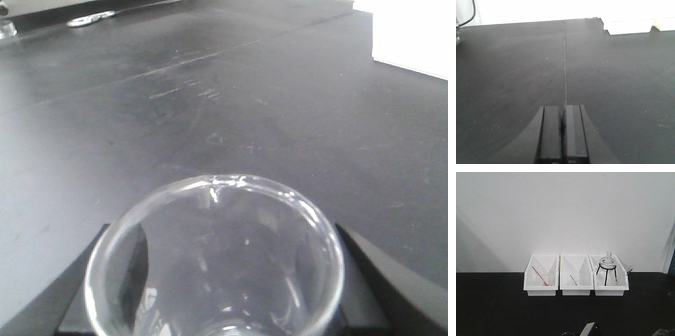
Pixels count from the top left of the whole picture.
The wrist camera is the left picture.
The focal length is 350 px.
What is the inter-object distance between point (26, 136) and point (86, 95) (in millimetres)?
84

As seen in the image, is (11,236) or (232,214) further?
(11,236)

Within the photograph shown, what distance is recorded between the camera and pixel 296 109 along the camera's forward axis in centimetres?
30.0

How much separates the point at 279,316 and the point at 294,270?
0.057 feet

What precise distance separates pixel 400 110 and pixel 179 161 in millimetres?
180

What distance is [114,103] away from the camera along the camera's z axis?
345 millimetres

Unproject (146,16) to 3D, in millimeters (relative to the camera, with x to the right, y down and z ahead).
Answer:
(-150, -273, 678)

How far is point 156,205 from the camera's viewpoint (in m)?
0.110

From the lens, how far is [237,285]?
11.7 centimetres

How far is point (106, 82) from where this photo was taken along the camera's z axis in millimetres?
398

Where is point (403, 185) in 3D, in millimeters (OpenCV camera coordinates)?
(107, 17, 206)

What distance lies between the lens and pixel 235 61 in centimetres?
42.2

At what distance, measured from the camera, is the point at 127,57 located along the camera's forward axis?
0.474 m

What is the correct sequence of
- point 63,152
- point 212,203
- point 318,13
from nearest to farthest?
point 212,203, point 63,152, point 318,13

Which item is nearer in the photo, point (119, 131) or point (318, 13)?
point (119, 131)

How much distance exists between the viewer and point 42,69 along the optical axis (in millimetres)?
462

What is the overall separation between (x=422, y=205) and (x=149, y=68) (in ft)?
1.098
